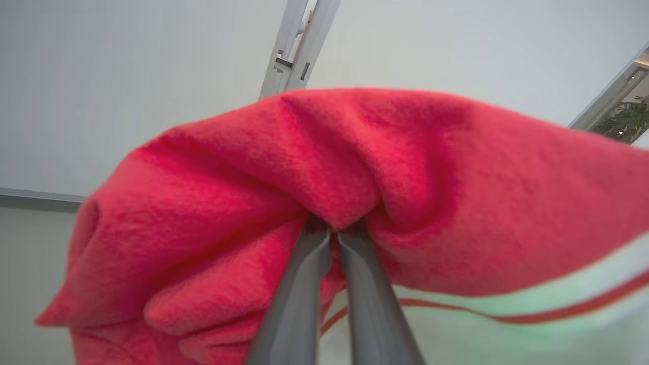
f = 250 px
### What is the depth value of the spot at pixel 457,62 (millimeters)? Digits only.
579

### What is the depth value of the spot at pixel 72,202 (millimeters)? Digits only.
576

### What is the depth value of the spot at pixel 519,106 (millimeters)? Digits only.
732

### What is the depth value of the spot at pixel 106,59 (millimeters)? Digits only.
394

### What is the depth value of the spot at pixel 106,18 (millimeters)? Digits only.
361

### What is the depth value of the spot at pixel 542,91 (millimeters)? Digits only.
719

